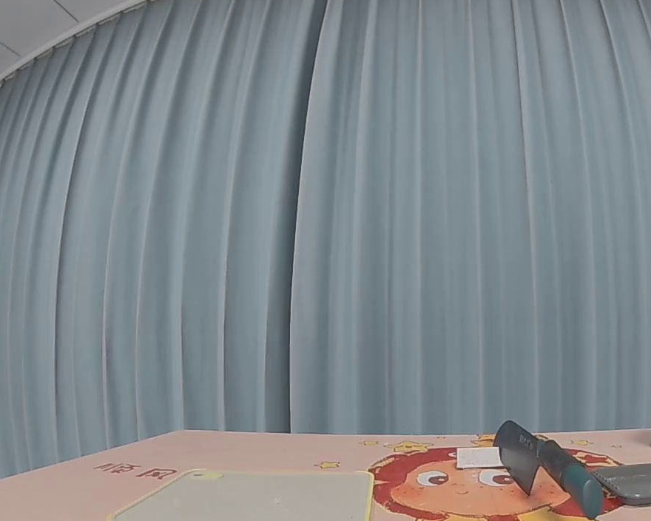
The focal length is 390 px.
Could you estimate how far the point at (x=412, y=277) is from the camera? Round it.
124 cm

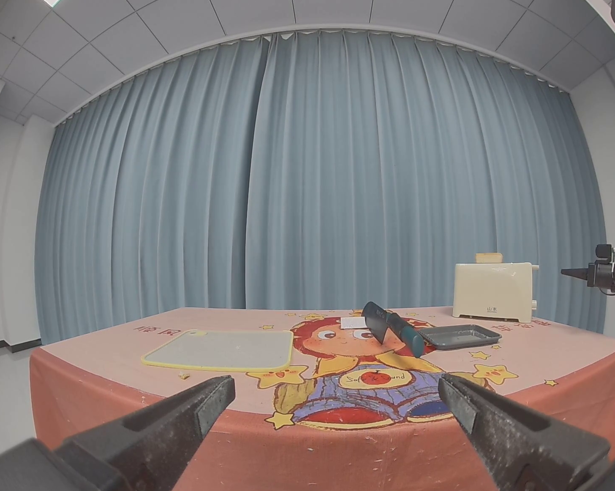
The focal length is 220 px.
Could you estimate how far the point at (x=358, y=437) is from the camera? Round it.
15 cm

